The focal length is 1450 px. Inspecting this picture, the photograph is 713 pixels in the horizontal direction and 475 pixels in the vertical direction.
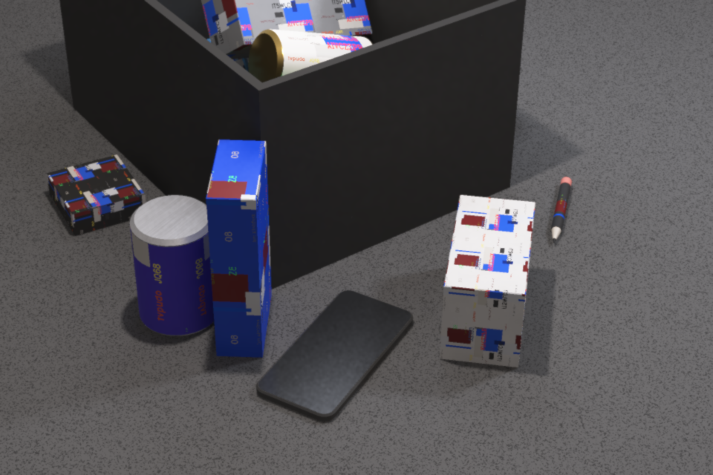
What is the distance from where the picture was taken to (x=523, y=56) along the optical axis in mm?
1724

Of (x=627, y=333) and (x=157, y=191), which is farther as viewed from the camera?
(x=157, y=191)

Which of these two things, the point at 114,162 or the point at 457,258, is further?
the point at 114,162

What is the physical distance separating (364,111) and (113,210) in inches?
11.31

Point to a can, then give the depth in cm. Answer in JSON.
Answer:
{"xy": [172, 265], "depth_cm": 125.7}

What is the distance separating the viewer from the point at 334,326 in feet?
4.304

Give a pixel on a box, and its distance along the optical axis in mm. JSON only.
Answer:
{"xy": [486, 281], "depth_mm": 1244}

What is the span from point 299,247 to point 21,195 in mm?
321

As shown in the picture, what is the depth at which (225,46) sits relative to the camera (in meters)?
1.494

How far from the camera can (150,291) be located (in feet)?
4.206

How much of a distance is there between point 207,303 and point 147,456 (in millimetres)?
169

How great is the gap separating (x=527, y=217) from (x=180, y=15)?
0.529m

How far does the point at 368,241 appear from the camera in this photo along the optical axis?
1414 millimetres

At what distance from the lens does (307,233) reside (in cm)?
135.7

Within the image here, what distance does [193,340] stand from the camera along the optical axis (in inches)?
51.48

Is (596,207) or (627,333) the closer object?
(627,333)

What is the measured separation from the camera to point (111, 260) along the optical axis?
4.597 feet

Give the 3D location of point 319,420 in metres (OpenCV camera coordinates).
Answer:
(-0.031, 0.155, 1.224)

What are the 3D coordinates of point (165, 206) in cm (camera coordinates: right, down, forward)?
(-16.9, -2.7, 128.4)
